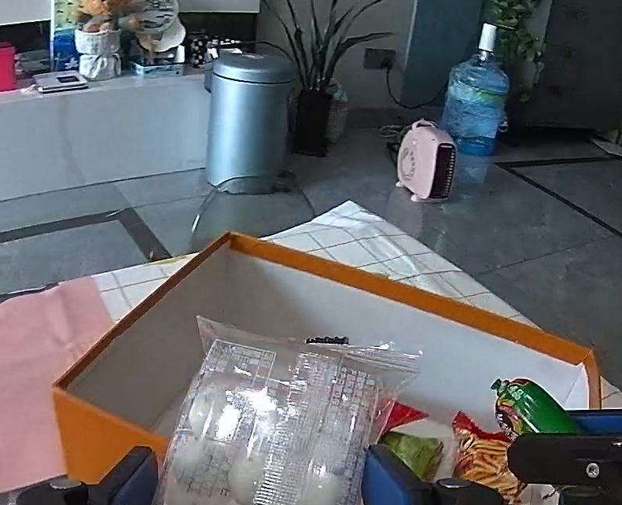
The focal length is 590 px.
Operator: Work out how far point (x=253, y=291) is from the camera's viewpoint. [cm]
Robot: 46.0 centimeters from the camera.
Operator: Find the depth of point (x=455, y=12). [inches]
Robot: 96.7 inches, roughly.
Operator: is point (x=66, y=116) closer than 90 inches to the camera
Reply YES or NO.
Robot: YES
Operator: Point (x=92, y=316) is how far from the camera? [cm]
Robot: Roughly 49.7 centimeters.
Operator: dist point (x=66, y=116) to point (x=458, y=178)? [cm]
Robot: I'd say 139.1 centimeters.
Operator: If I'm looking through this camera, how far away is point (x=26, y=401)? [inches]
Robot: It's 15.5 inches away.
